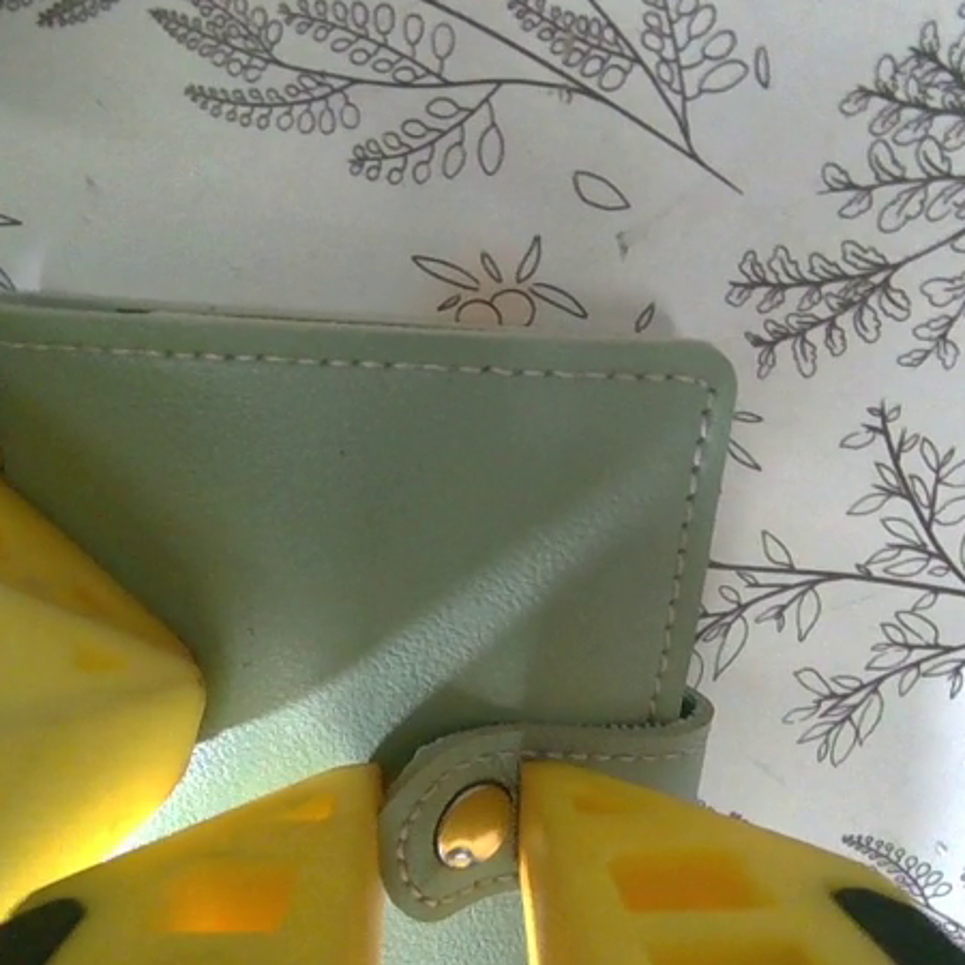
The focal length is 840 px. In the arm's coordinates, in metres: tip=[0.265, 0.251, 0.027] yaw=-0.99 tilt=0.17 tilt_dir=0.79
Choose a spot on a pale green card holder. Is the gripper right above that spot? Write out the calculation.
Pale green card holder: pixel (421, 543)
Going straight down, the gripper lands at: (454, 803)
Offset right in the picture: about -0.003 m
Offset up in the picture: about 0.032 m
Picture right, in the arm's axes = (cos(yaw), sin(yaw)) = (cos(-0.99), sin(-0.99)) = (0.549, -0.836)
Picture up, in the arm's axes = (-sin(yaw), cos(yaw)) = (0.836, 0.549)
Move = offset right * picture right + offset up * picture up = -0.003 * (0.549, -0.836) + 0.032 * (0.836, 0.549) = (0.025, 0.020) m
Target = tip + move = (0.265, 0.251) + (0.025, 0.020) = (0.290, 0.271) m
Length of the move = sqrt(0.025^2 + 0.020^2) = 0.032 m
Lined up (within 0.02 m)? 0.032 >= 0.02, so no
